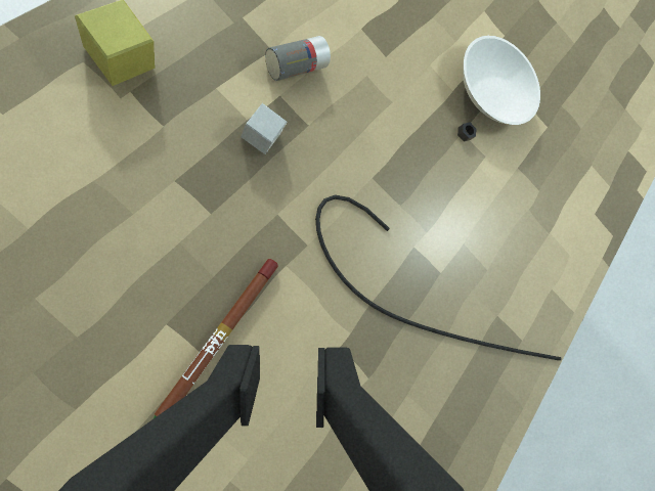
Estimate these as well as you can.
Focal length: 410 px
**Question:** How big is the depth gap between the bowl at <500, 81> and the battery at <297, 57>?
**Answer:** 4.4 inches

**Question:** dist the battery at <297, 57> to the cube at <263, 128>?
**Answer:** 2.9 inches

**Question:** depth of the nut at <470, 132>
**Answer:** 16.6 inches

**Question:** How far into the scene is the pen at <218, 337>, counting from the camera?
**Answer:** 11.4 inches

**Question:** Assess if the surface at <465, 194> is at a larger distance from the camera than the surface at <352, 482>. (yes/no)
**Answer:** yes

